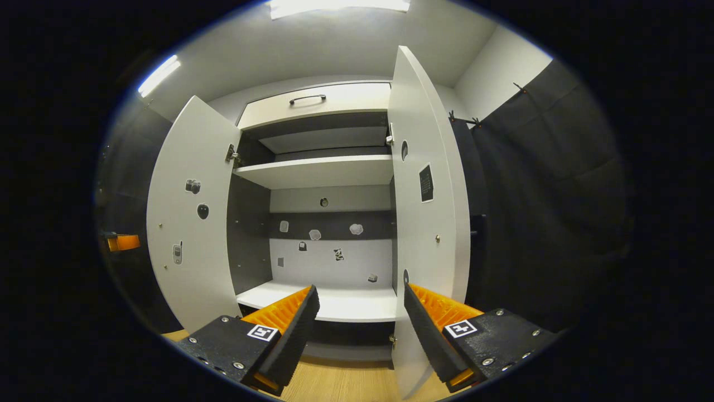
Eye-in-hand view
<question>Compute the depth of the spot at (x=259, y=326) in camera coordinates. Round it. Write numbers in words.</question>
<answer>Six centimetres</answer>
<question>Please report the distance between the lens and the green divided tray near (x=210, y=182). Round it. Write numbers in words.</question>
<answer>No green divided tray visible</answer>
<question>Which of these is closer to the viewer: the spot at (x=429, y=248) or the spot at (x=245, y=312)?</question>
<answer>The spot at (x=429, y=248)</answer>
